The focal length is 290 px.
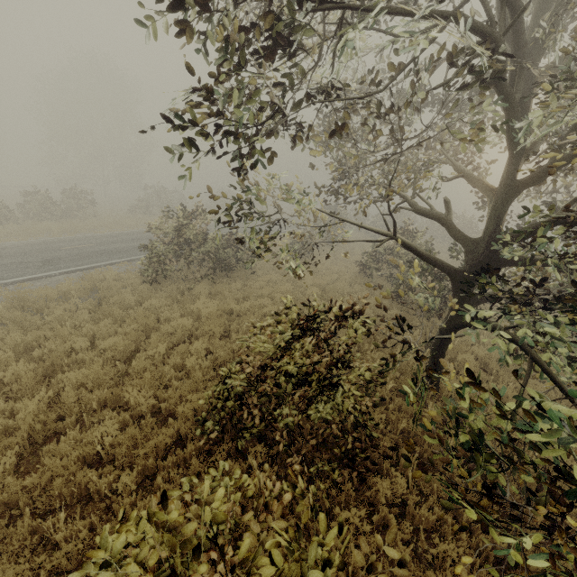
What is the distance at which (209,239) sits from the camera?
42.3ft

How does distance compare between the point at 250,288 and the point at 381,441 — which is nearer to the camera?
the point at 381,441

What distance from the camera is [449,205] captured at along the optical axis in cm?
595

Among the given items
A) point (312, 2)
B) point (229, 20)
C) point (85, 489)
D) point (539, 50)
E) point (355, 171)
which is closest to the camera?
point (229, 20)

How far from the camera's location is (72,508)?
432 centimetres

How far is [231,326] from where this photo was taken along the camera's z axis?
9.45 metres

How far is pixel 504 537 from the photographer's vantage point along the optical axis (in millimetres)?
2828

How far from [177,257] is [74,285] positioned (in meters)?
4.45

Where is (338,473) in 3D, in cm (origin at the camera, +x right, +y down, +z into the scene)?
(90, 334, 521)

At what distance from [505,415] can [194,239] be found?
11.9 m

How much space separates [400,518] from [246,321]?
6405mm

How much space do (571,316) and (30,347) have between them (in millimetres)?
11358

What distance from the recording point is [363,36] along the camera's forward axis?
574cm

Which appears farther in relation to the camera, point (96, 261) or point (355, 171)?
point (96, 261)

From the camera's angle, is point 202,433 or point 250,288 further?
point 250,288

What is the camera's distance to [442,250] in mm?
26609

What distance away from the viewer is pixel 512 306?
4223 millimetres

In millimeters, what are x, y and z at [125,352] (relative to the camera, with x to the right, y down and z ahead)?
(-4354, 1725, 7719)

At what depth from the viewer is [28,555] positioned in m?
3.29

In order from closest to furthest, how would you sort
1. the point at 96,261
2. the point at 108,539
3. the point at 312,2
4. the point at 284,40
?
the point at 108,539
the point at 312,2
the point at 284,40
the point at 96,261

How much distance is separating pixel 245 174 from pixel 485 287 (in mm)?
3992

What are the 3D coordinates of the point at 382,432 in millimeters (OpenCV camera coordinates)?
(1954, 2983, 5984)
